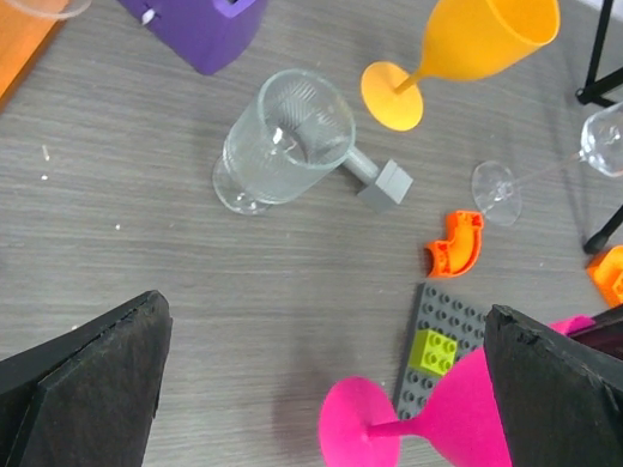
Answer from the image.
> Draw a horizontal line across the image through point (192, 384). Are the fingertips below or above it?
above
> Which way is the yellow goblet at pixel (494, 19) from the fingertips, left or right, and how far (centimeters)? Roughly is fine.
11 to the right
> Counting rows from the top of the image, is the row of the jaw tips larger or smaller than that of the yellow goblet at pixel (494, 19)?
larger
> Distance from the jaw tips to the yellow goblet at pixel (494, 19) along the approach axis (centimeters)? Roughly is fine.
28
